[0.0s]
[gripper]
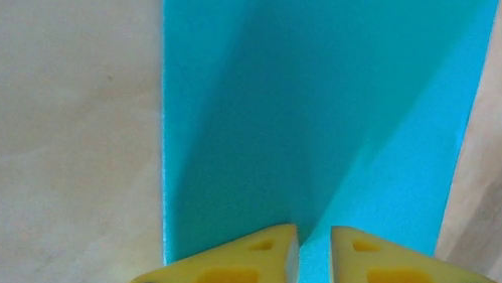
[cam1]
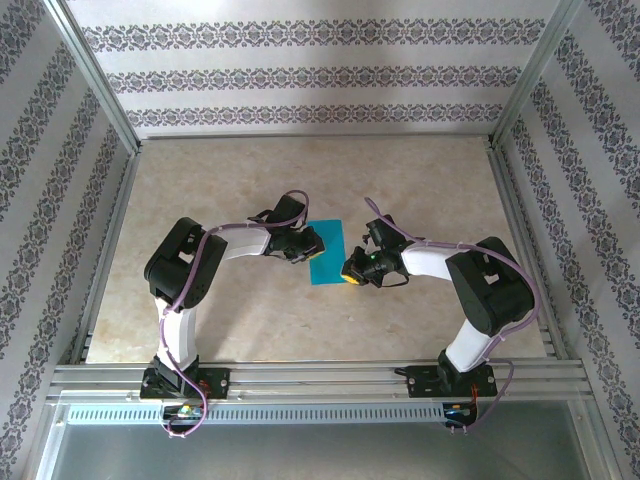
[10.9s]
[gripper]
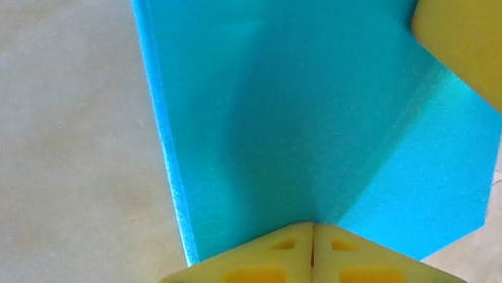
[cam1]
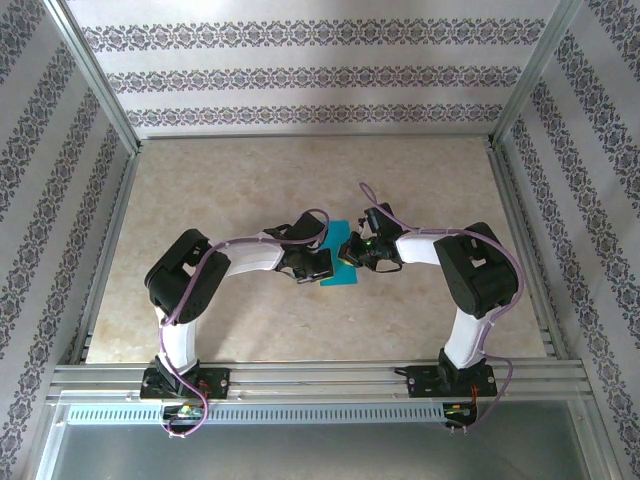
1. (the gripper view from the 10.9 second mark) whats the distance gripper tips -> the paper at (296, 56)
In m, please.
Around 0.047 m, I'd say.
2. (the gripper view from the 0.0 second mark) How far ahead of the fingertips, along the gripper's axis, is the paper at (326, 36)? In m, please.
Looks like 0.009 m.
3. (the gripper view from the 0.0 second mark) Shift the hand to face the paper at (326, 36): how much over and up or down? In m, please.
Move the gripper 0.003 m to the right and 0.048 m up.
